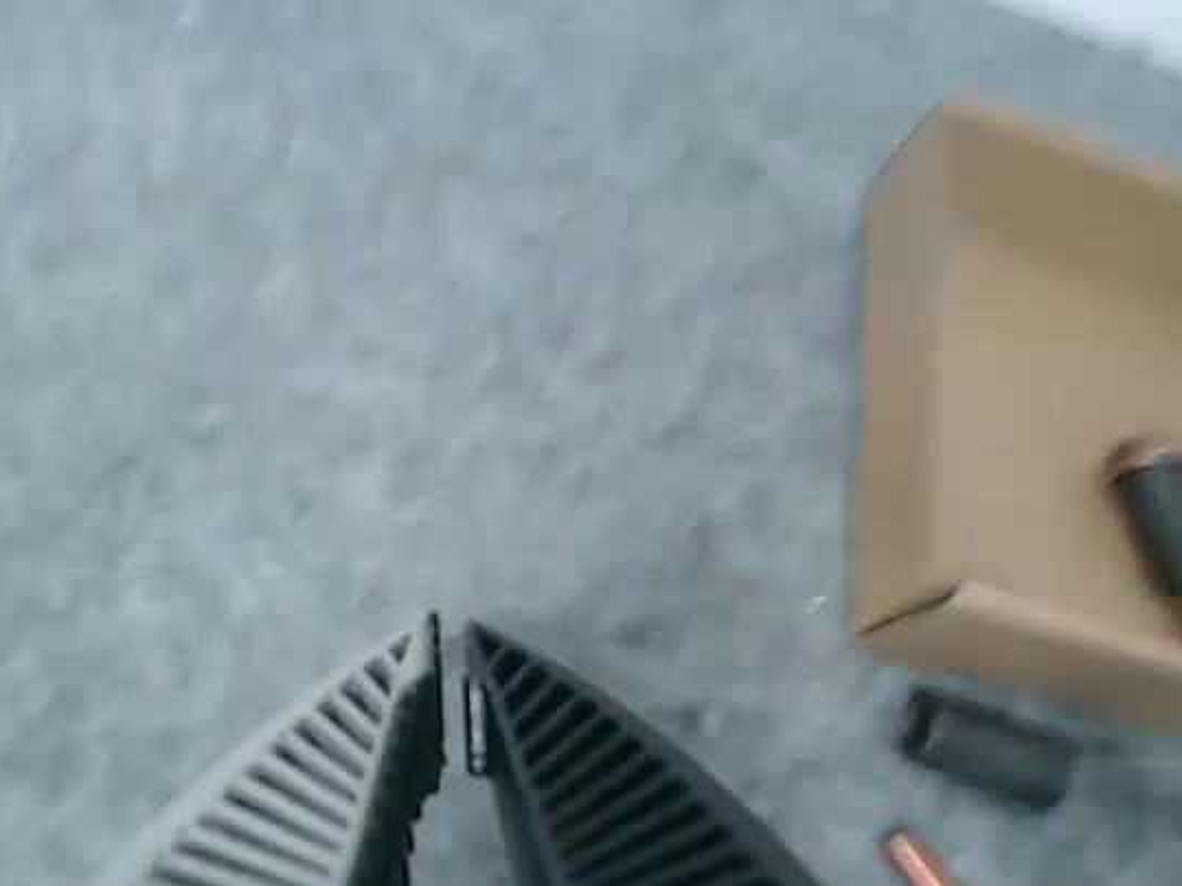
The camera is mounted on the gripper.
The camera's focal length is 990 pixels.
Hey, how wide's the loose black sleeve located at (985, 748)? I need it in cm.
Somewhere near 1.9 cm.
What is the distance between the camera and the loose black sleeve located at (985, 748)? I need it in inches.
8.3 in from the camera.
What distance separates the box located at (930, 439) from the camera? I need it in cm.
Somewhere near 21.6 cm.
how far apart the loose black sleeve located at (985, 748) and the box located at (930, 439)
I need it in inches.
It comes to 2.6 in.
